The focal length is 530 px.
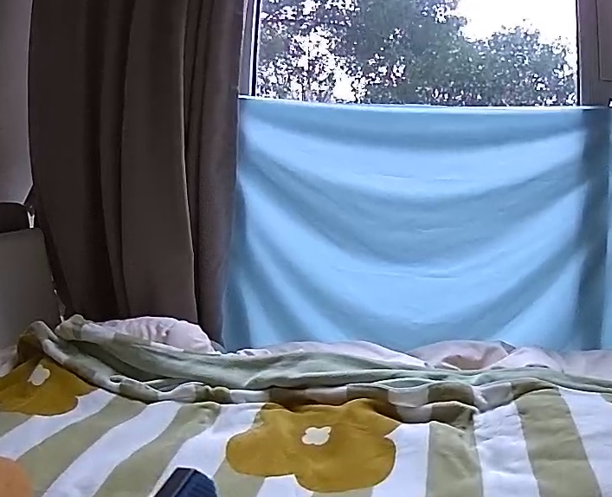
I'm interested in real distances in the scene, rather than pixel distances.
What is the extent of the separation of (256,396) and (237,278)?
20.66 inches

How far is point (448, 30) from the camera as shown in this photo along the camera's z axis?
4.291 feet

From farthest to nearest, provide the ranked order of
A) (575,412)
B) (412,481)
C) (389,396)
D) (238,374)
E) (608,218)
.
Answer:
1. (608,218)
2. (238,374)
3. (389,396)
4. (575,412)
5. (412,481)

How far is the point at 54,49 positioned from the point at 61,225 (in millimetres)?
472

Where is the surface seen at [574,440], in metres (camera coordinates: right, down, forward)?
(0.346, 0.250, 0.601)

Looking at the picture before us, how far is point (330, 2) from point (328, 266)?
28.69 inches

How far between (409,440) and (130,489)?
1.264ft

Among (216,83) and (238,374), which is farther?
(216,83)

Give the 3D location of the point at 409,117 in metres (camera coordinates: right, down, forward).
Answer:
(0.245, -0.329, 1.281)

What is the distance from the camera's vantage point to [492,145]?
1238mm

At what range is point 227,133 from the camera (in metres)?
1.255

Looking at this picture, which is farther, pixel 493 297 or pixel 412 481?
pixel 493 297

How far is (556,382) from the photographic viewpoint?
30.36 inches

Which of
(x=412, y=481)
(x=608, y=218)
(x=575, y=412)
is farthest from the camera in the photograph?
(x=608, y=218)

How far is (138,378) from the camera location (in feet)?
3.042

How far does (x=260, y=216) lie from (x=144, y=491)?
0.834m

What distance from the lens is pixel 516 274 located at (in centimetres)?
123.5

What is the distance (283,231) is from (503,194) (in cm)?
54.9

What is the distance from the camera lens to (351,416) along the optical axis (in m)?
0.756

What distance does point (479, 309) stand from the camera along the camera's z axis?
1.254m

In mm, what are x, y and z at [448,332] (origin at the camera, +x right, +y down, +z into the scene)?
(350, 207, 1266)

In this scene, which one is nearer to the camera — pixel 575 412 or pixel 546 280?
pixel 575 412

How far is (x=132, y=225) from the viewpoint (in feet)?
3.928
